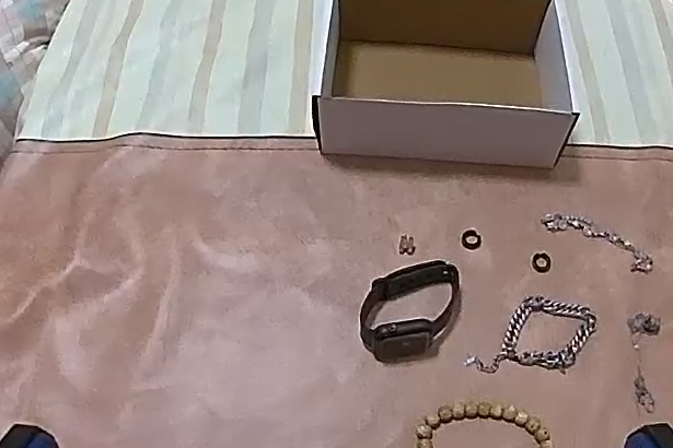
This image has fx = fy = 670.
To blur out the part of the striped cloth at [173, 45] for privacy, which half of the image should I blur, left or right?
Left
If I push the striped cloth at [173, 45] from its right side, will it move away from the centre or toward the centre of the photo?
Away from the centre
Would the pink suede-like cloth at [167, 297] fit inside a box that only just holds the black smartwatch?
No
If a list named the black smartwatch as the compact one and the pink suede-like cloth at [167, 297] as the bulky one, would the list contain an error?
No
